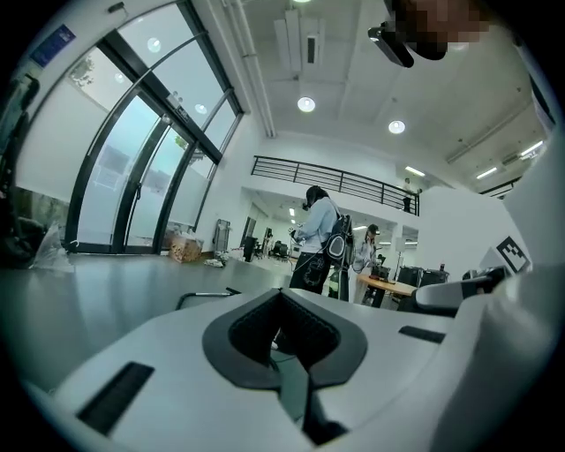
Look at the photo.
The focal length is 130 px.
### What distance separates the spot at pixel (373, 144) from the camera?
Approximately 421 centimeters

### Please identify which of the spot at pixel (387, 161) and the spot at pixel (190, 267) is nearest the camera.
The spot at pixel (190, 267)

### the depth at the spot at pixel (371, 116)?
Approximately 352 centimeters

